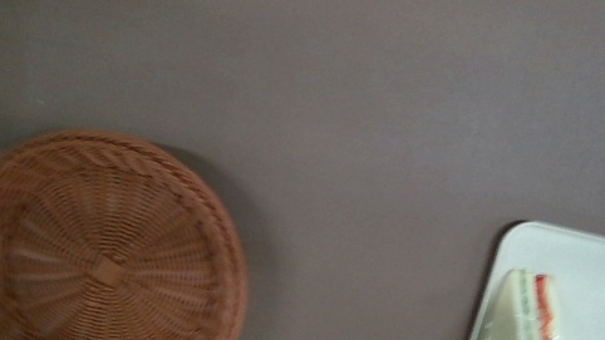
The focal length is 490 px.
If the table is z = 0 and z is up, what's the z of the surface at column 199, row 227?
0.7 inches
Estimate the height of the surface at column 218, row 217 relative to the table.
2.4 inches
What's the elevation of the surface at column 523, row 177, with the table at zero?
0.0 inches
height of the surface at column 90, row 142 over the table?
2.4 inches
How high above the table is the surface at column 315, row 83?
0.0 inches
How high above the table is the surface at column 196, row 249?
0.6 inches
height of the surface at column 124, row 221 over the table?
0.7 inches
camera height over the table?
20.2 inches
